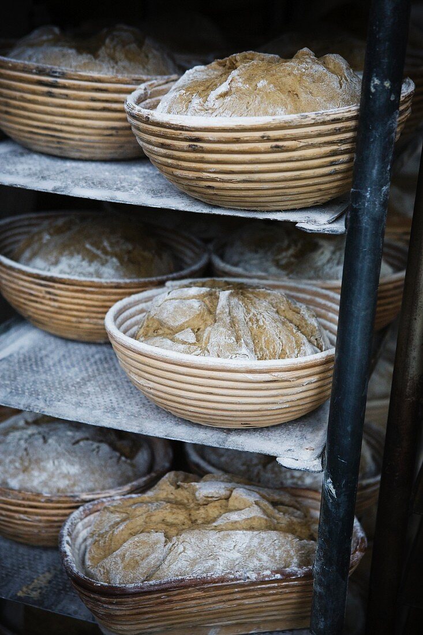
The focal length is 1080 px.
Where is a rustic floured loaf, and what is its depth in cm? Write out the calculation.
Position in the image: (198, 531)
Endpoints: (88, 540), (314, 523)
Apparent size = sqrt((314 - 88)^2 + (540 - 523)^2) = 227 px
True size: about 23.2 cm
Distance from the camera = focal length * true size / apparent size = 1080 * 23.2 / 227 = 110.4 cm
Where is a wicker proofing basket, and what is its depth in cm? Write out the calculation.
Position in the image: (252, 152)
Endpoints: (138, 139), (399, 132)
Apparent size = sqrt((399 - 138)^2 + (139 - 132)^2) = 261 px
True size: about 22.6 cm
Distance from the camera = focal length * true size / apparent size = 1080 * 22.6 / 261 = 93.5 cm
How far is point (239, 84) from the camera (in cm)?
97.1
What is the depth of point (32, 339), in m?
1.288
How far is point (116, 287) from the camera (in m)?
1.193
